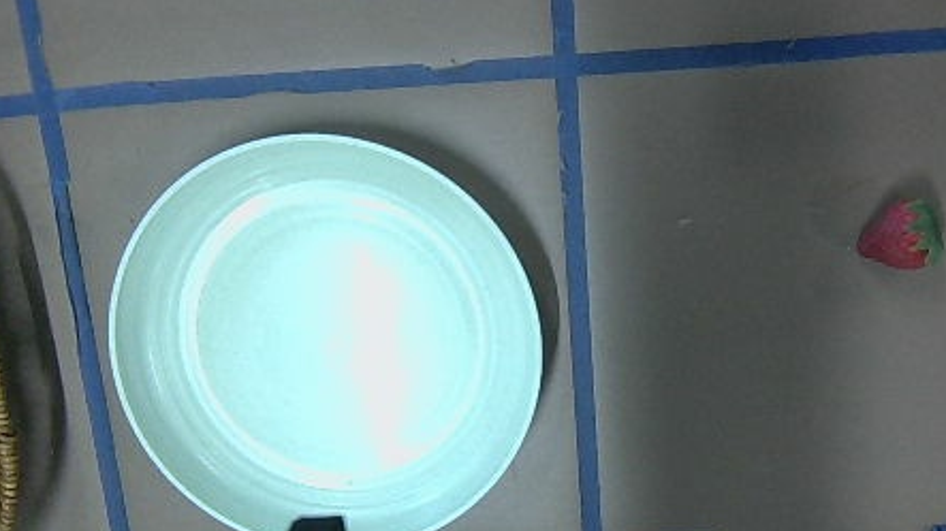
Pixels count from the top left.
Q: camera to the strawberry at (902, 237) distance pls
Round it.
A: Depth: 43 centimetres.
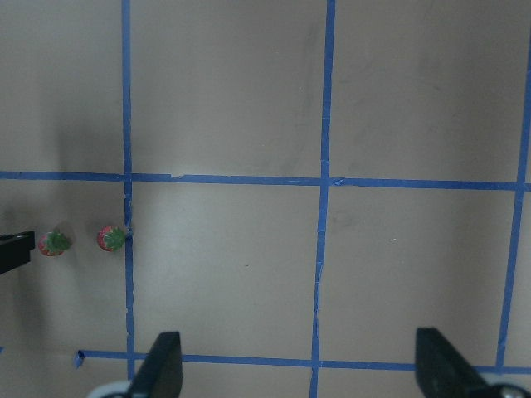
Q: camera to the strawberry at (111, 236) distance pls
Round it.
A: Depth: 46 centimetres.
